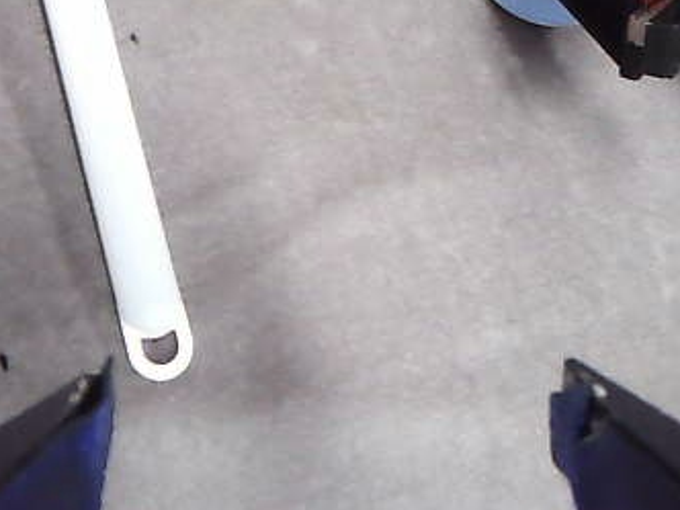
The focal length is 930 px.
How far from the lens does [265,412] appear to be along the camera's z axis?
0.284 metres

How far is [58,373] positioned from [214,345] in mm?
46

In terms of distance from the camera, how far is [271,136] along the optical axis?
1.057 ft

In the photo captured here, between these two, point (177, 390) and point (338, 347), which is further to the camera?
point (338, 347)

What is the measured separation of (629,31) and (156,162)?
15.8 centimetres

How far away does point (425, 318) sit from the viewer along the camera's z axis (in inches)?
12.38

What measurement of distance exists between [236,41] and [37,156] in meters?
0.085

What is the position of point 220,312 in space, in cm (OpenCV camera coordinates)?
(-3.7, 1.8, 29.1)

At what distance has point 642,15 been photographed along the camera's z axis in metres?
0.284

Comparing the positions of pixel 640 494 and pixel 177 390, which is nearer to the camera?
pixel 640 494

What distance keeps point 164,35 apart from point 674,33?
0.169 m

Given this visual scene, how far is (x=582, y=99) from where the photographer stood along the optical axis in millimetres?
378

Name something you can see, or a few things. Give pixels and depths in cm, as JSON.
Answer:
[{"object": "brush", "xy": [97, 121], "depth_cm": 28.2}]

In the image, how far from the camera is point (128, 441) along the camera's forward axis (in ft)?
0.877

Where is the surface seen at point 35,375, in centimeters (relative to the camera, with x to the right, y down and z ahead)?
(-8.6, 3.4, 26.6)

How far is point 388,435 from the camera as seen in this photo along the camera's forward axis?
0.294 m

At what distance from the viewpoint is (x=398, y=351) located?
0.307 m

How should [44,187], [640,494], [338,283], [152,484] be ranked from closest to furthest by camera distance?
[640,494]
[152,484]
[44,187]
[338,283]
